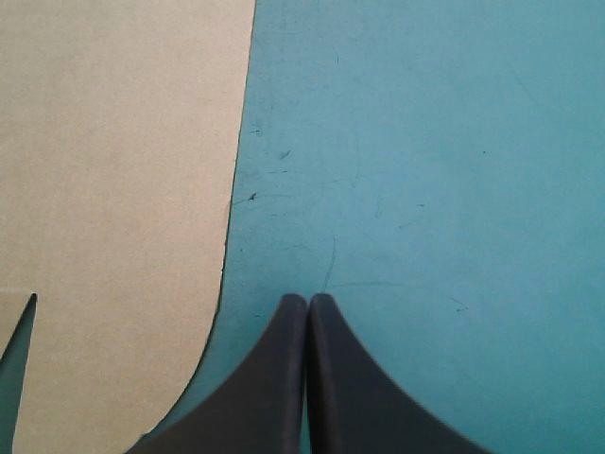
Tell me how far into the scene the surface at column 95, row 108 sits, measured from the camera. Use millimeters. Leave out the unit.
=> 284
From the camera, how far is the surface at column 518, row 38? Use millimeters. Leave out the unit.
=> 305
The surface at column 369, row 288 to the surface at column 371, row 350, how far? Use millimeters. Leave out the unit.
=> 34
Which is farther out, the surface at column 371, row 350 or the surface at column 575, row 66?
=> surface at column 575, row 66
